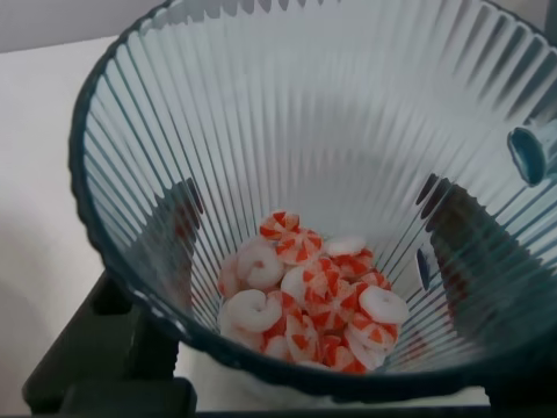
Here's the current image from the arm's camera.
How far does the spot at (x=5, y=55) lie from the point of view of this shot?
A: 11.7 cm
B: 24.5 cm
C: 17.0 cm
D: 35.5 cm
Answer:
B
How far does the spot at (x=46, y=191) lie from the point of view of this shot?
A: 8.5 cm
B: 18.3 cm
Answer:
B
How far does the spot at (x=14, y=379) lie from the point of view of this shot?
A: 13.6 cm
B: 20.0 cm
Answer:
A
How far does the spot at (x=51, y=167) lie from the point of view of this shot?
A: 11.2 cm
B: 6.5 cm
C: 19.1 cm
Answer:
C
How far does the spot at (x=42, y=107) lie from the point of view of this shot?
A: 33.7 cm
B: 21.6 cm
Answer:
B
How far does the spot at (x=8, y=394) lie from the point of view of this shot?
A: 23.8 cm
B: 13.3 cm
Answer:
B
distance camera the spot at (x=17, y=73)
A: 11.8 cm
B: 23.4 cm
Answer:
B
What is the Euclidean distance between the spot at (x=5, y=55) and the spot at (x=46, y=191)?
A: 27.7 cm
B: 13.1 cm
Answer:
B
